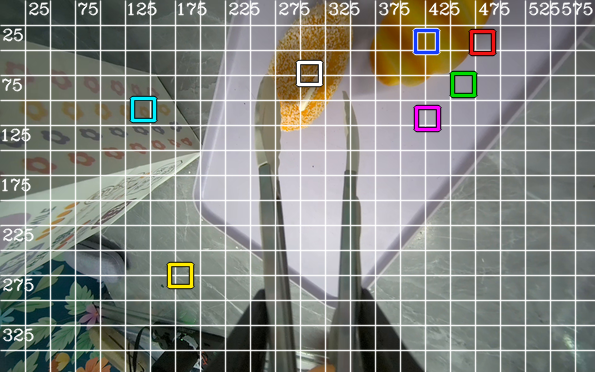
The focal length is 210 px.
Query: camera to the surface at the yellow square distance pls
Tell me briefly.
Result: Looks like 16.4 inches.
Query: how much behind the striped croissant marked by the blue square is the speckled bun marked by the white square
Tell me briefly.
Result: by 1.4 inches
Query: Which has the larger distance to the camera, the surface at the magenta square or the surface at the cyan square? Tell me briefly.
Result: That would be the surface at the cyan square.
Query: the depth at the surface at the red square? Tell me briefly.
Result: The camera is 6.1 inches from the surface at the red square.
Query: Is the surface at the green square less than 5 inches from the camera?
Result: no
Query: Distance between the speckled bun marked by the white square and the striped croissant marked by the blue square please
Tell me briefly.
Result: 3.4 inches
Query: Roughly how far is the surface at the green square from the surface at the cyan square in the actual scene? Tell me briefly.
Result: I get 12.6 inches.
